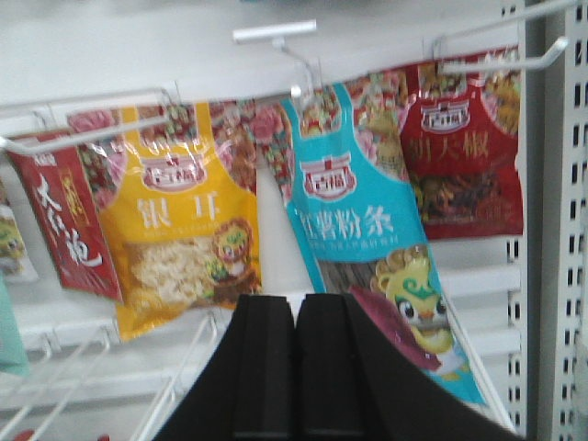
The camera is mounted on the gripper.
Q: distance between the point at (148, 143) and the point at (32, 221)?
a) 0.217 m
b) 0.403 m
-> a
Where along the depth axis is the point at (261, 356), counting from the camera?
a) 0.041 m
b) 0.061 m
c) 0.091 m
d) 0.135 m
-> c
Find the distance between the point at (229, 186) and the camera.
a) 0.076 m
b) 0.526 m
c) 0.276 m
d) 0.145 m
-> b
How far does the camera sit from the point at (156, 254)?
a) 0.247 m
b) 0.529 m
-> b
Estimate the camera's range to the point at (187, 209).
a) 0.514 m
b) 1.115 m
-> a
Does the point at (32, 221) appear deeper in the image than the point at (148, 143)?
a) Yes
b) No
-> a
At what distance from the camera does the point at (67, 266) appear?
a) 0.355 m
b) 0.579 m
-> b
Report the point-to-point distance between the point at (187, 209) and the point at (156, 254).
a) 0.067 m
b) 0.043 m
-> a
